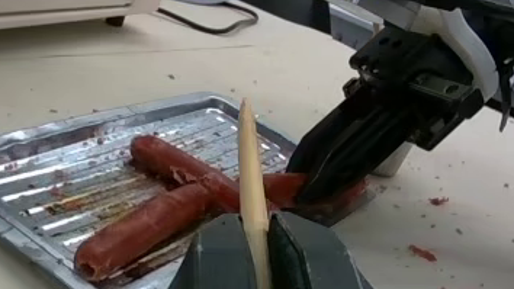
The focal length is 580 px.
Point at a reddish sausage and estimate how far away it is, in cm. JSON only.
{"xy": [169, 211], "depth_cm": 25.8}
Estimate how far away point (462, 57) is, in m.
0.300
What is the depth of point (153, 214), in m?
0.249
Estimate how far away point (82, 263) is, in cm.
21.8
